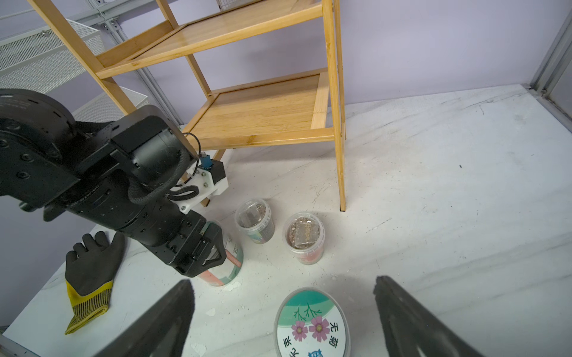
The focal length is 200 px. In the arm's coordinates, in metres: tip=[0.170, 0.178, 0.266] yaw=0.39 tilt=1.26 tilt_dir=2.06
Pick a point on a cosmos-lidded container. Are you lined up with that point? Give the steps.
Cosmos-lidded container: pixel (311, 324)
Where the gripper would land if lowered vertically: (328, 344)
Offset right in the image ≈ -0.017 m
Offset up in the image ≈ 0.018 m
Image right, in the arm's axes = (cos(yaw), sin(yaw)) = (cos(0.39), sin(0.39)) = (0.925, 0.380)
Image up, in the arm's axes = (-sin(yaw), cos(yaw)) = (-0.380, 0.925)
Move = offset right × image right + offset up × image up = -0.017 × (0.925, 0.380) + 0.018 × (-0.380, 0.925) = (-0.023, 0.010) m
New position = tip + move = (0.170, 0.178) + (-0.023, 0.010) = (0.147, 0.188) m
Distance to move = √((-0.023)² + 0.010²) = 0.025 m
Lined up (within 0.02 m)? 0.025 ≥ 0.02, so no
